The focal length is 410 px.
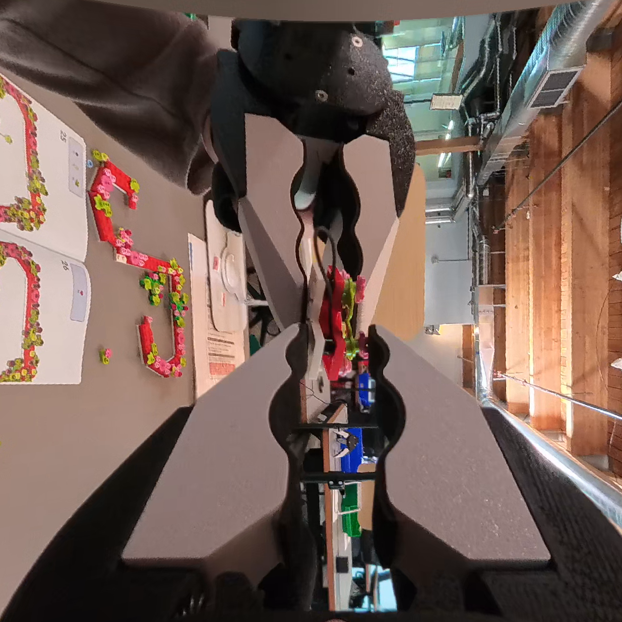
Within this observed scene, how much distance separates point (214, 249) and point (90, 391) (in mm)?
377

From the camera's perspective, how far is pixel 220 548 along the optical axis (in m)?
0.061

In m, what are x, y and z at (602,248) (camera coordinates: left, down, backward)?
(-3.151, -0.621, -4.275)

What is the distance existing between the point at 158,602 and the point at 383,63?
0.231 metres

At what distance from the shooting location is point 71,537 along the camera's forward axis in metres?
0.066

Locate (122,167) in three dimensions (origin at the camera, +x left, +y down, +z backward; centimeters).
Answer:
(21.6, -15.9, -52.2)

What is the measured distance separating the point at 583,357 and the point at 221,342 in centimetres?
473.1

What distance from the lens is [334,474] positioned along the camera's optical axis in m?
0.838

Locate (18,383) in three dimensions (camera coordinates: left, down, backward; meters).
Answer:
(0.241, 0.066, -0.352)

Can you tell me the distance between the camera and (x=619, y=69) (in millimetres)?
4248

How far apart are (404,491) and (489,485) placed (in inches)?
0.63

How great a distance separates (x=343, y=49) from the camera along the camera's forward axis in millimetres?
209

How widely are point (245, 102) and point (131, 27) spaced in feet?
0.307

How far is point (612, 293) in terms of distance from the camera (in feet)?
13.574

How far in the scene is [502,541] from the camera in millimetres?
59

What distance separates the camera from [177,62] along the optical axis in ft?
0.809

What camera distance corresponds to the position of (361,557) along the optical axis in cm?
370.4
